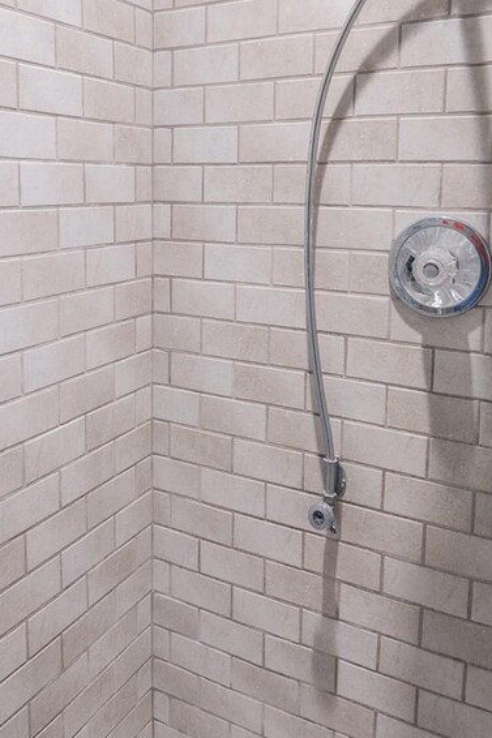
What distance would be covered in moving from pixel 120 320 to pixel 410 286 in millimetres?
584

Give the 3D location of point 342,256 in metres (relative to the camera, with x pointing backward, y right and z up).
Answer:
(-1.27, 0.18, 0.21)

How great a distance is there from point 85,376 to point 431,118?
79 centimetres

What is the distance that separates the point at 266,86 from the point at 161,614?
3.88 ft

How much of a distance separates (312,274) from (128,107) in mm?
515

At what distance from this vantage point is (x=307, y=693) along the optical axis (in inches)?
58.6

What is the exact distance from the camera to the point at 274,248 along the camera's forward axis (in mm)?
1331

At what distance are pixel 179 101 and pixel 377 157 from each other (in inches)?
17.6

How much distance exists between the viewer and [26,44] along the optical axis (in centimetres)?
106

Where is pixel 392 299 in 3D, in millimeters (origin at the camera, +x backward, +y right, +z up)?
(-1244, 263, 130)

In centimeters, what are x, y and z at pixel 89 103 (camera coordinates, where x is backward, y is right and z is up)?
(-122, -30, 50)

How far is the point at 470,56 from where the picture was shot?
1.10 meters

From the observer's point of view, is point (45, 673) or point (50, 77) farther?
point (45, 673)

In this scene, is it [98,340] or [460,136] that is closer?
[460,136]

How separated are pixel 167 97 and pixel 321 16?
364 millimetres

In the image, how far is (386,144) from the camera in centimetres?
119

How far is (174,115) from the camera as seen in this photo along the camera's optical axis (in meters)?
1.37

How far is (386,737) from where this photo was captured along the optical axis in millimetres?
1427

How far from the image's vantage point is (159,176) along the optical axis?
4.66 feet

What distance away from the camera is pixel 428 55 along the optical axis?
3.70 ft
